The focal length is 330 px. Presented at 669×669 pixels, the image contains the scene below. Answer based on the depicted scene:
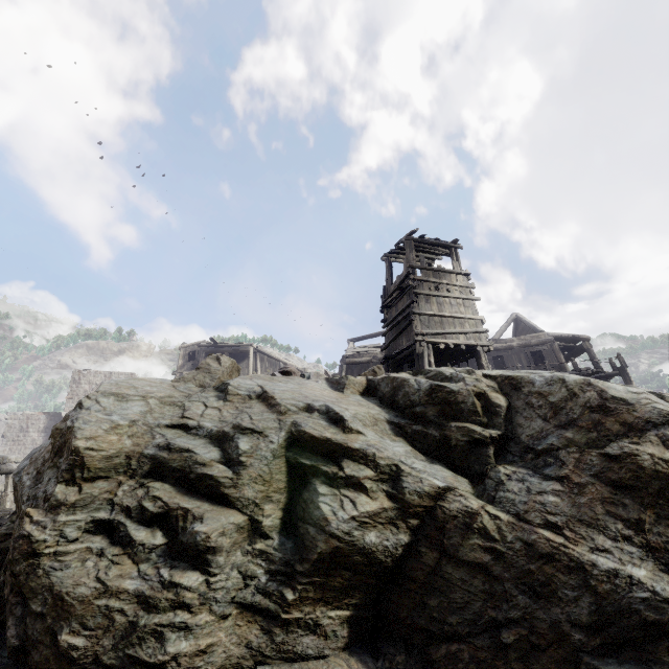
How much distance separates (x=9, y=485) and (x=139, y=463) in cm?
2304

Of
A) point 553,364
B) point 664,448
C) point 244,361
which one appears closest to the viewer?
point 664,448

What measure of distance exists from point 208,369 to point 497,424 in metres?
5.30

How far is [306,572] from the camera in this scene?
409 cm

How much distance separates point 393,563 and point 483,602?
3.67 feet

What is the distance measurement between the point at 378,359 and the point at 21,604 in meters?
22.1

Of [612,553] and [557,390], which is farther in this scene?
[557,390]

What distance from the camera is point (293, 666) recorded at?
13.0ft

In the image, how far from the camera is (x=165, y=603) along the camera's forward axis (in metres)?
3.63

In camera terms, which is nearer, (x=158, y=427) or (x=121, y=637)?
(x=121, y=637)

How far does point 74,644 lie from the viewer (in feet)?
11.3

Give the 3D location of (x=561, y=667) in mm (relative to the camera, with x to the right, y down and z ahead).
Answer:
(2468, 3614, 3631)

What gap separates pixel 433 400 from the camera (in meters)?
5.81

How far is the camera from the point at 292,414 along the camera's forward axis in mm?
5320

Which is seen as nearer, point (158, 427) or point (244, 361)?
point (158, 427)

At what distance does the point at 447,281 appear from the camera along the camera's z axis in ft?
52.2

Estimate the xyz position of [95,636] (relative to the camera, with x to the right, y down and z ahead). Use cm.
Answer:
(-251, 317, 351)

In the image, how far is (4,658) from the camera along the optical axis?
4.20 m

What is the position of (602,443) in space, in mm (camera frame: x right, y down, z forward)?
(3648, 1486, 4551)

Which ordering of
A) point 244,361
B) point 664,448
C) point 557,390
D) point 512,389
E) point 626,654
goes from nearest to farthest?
point 626,654
point 664,448
point 557,390
point 512,389
point 244,361

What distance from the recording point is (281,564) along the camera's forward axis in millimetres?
4156

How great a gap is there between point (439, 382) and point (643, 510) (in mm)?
3010

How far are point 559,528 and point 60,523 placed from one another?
5911 millimetres
